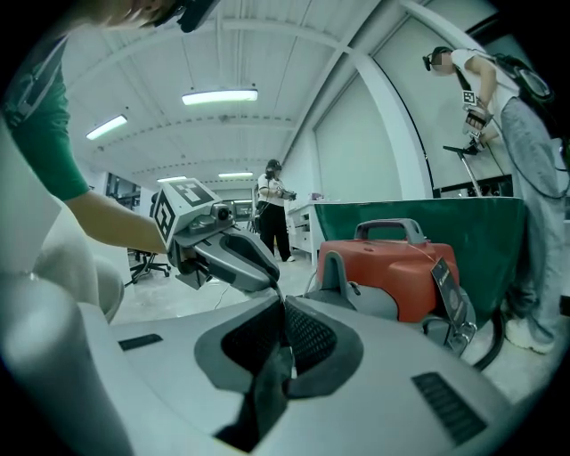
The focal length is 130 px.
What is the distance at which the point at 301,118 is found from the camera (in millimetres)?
2239

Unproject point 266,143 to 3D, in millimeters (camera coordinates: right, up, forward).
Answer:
(-501, 2416, 3368)

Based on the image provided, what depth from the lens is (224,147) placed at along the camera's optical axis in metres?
3.244

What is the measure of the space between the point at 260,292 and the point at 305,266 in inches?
58.88

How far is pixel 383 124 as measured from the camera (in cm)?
101.7

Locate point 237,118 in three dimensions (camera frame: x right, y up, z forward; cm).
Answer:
(-98.7, 232.7, 225.4)

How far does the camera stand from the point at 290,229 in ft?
5.639

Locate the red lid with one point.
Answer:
[392,263]

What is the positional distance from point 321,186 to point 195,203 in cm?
252.4

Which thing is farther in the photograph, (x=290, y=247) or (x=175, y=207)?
(x=290, y=247)

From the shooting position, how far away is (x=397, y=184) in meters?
1.035

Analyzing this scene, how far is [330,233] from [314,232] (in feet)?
2.685

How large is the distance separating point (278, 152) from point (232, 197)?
2.601 meters

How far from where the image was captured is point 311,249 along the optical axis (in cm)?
163.5

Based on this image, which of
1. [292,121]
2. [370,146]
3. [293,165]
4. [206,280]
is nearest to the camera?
[206,280]

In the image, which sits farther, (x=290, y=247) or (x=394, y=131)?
(x=290, y=247)

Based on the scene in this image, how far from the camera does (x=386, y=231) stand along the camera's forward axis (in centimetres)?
47.5

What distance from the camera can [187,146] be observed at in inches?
110.51
